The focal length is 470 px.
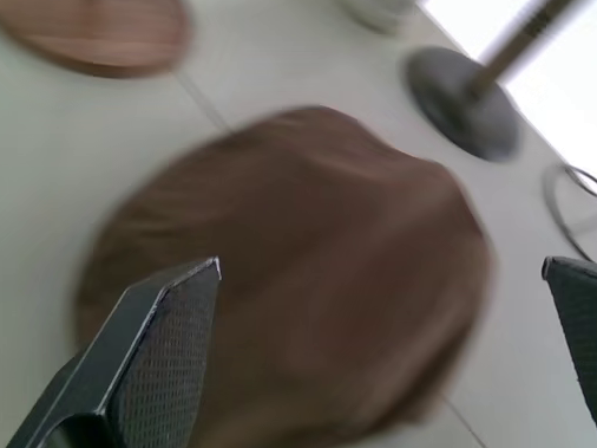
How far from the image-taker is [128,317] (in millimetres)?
70

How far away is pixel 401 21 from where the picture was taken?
0.529m

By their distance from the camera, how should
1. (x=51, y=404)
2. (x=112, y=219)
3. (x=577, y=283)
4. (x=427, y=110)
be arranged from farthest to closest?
1. (x=427, y=110)
2. (x=112, y=219)
3. (x=577, y=283)
4. (x=51, y=404)

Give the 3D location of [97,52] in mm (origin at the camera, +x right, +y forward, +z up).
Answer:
(-132, 314, 113)

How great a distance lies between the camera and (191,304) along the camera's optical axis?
0.086 m

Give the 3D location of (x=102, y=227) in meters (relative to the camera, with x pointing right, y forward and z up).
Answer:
(-0.106, 0.256, -0.002)

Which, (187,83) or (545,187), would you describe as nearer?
(187,83)

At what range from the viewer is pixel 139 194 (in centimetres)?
25.2

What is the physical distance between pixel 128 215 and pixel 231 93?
6.21 inches

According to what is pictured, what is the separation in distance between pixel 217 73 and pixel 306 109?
11.6 centimetres

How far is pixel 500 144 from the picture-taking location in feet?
1.678

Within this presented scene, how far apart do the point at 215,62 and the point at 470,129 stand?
27.3 cm

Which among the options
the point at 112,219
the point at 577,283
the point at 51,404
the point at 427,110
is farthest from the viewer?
the point at 427,110

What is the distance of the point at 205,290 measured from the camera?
94 mm

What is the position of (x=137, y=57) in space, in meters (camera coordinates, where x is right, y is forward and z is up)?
(-0.110, 0.328, 0.114)

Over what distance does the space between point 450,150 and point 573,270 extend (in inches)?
15.73

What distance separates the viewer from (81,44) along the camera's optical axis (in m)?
0.312

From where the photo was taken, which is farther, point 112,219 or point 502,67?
point 502,67

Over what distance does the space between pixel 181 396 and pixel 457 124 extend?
0.462 metres

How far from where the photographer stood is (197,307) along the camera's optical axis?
0.291ft

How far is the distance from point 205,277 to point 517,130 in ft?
1.787

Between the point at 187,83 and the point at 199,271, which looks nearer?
the point at 199,271

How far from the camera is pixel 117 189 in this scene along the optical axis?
0.273 m
